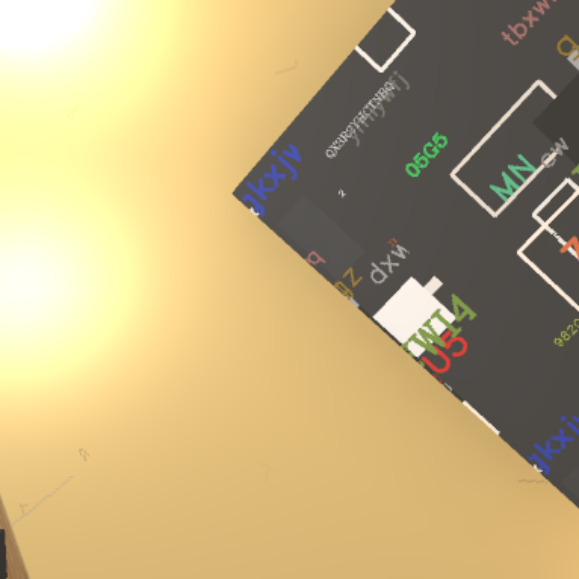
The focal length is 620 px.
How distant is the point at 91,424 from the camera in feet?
0.646

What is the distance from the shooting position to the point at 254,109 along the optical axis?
0.182 m

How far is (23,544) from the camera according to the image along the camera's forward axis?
0.668ft

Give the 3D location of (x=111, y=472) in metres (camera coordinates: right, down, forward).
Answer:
(-0.058, 0.059, 0.198)

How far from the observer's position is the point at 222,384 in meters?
0.193

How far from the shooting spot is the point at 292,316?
0.619 feet

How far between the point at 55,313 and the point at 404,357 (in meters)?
0.108

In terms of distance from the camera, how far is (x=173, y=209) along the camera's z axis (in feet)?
0.612

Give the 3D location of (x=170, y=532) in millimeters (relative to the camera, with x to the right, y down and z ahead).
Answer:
(-39, 80, 200)

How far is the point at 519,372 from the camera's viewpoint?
16.8cm

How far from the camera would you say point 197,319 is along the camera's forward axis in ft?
0.625

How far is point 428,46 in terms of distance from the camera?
6.26 inches

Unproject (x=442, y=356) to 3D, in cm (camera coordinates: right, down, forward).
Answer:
(4.1, 1.8, 16.8)

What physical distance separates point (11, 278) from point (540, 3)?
0.165m
